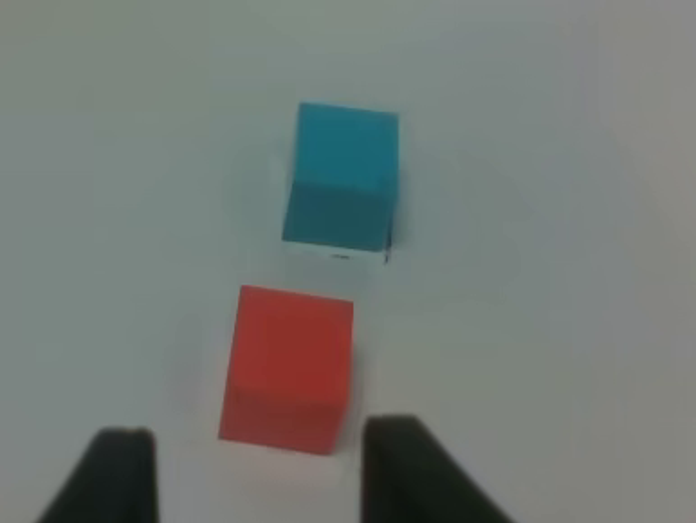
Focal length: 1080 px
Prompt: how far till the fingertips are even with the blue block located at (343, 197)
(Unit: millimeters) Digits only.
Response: 273

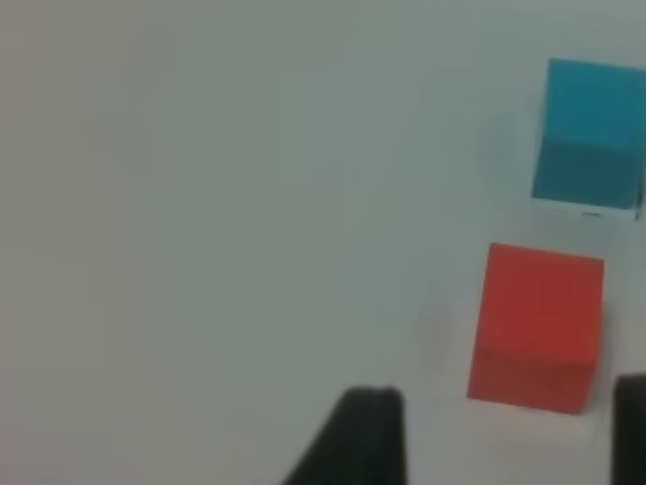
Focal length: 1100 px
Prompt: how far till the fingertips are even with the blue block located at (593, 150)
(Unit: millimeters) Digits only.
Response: 272

